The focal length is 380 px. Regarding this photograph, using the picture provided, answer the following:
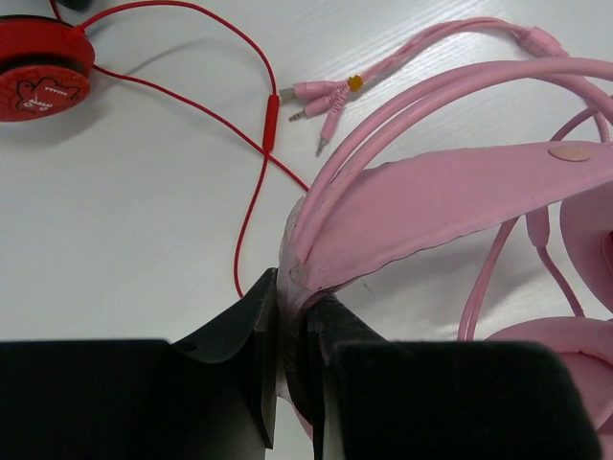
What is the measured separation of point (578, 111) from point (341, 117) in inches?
6.90

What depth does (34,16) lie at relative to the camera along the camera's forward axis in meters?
0.235

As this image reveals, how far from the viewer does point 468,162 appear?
0.128 meters

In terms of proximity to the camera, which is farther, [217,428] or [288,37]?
[288,37]

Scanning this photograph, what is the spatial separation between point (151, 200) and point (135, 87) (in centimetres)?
9.2

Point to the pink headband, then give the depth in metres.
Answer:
[450,192], 0.117 metres

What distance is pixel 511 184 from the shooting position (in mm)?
116

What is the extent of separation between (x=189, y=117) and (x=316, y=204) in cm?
22.3

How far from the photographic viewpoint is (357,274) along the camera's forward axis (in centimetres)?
10.5

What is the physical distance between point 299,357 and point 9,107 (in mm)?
286

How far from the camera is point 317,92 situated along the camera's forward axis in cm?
28.5

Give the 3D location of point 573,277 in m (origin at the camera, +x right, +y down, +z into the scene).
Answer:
(0.205, 0.033, 0.288)

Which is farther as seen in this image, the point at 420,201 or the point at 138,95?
the point at 138,95

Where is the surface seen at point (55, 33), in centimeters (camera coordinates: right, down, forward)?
(-16.6, -13.2, 24.2)

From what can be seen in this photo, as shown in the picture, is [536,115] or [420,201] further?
[536,115]

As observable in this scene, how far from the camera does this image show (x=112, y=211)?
12.35 inches

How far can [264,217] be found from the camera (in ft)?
0.996

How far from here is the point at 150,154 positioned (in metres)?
0.306
